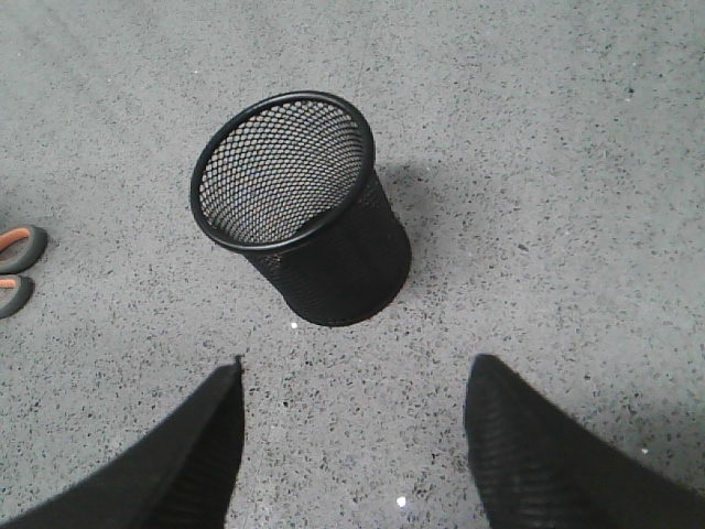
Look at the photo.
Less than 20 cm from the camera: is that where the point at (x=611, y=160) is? no
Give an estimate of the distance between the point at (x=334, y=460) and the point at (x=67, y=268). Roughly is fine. around 25 cm
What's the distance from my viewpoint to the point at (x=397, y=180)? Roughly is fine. around 34 cm
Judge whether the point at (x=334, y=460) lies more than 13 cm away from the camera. yes
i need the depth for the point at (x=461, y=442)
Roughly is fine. around 25 cm
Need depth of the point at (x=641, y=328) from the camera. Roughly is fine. around 25 cm
